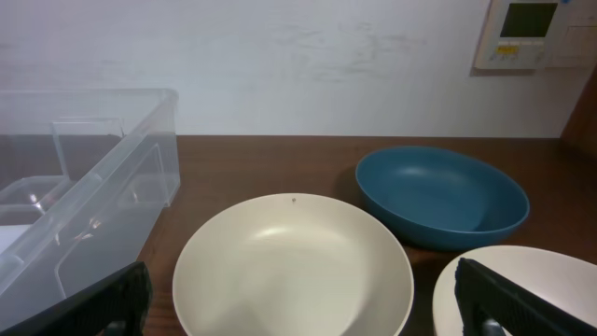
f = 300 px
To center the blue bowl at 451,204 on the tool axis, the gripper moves 21.5 cm to the right and 15.2 cm down.
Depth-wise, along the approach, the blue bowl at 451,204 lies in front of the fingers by 29.1 cm.
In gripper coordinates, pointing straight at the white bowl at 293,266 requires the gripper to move down.
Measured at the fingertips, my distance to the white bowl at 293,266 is 23.8 cm.
